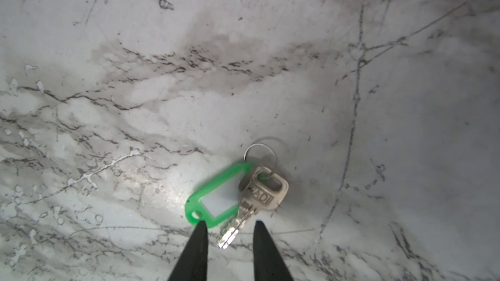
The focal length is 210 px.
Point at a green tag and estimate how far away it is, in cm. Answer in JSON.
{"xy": [212, 204], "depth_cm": 11.6}
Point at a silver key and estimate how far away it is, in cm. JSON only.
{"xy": [262, 197], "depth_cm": 11.2}
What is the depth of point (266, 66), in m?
0.104
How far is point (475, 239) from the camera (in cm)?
10.2
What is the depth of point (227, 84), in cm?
10.8
